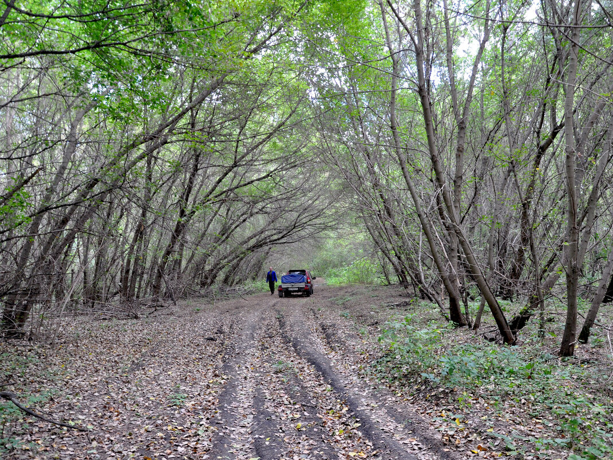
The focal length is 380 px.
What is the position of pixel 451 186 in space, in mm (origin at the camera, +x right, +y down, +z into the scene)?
(3805, -1145, 9867)

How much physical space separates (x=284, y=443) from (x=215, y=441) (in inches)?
32.1

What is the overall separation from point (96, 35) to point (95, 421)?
5526mm

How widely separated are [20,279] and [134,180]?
303 centimetres

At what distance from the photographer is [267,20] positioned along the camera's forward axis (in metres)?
10.4

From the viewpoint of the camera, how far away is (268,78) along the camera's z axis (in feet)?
37.9

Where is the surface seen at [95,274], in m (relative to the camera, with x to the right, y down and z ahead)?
(-6.58, 1.40, 11.72)

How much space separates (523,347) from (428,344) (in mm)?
1594

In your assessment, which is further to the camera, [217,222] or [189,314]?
[217,222]

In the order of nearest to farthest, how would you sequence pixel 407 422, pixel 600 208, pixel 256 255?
pixel 407 422 → pixel 600 208 → pixel 256 255

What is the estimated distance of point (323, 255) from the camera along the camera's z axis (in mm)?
40875

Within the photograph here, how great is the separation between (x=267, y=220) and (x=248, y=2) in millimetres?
14443

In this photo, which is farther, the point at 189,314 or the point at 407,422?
the point at 189,314

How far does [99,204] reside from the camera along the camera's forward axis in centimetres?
789

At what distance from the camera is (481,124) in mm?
8602

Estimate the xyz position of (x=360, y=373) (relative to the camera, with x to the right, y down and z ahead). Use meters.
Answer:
(0.96, 2.54, 6.64)

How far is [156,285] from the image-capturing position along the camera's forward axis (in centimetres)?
1658

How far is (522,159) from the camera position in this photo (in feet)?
24.0

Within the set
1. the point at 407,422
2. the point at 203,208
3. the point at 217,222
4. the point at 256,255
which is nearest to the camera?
the point at 407,422

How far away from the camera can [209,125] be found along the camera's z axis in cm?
1123

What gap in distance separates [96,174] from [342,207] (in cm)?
1110

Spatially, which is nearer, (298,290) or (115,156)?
(115,156)

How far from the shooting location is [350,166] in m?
12.8
